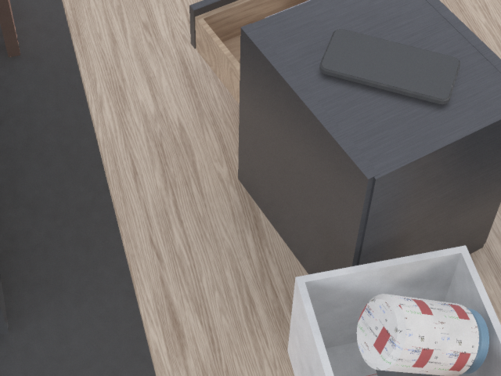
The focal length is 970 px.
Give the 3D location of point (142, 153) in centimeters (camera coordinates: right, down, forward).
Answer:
(-15.5, -4.9, 139.6)

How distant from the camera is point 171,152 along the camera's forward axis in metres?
1.40

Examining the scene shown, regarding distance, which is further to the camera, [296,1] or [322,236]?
[296,1]

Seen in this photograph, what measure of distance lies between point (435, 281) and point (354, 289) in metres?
0.10

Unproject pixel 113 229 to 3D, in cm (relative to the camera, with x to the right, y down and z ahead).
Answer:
(-29.6, 9.0, 209.6)

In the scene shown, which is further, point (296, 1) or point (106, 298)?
point (106, 298)

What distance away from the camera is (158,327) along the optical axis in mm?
1225

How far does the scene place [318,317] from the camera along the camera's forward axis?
1.14 meters

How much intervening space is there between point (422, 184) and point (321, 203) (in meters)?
0.13

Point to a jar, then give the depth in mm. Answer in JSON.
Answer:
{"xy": [421, 336], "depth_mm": 979}

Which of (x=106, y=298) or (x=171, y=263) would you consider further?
(x=106, y=298)

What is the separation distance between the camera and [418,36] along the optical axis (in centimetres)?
114.1

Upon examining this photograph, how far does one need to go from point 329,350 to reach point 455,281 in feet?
0.60

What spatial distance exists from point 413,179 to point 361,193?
0.06 m

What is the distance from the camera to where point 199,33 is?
1341 millimetres

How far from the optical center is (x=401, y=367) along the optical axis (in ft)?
3.24

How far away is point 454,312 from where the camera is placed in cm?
102.1

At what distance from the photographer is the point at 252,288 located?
1262mm
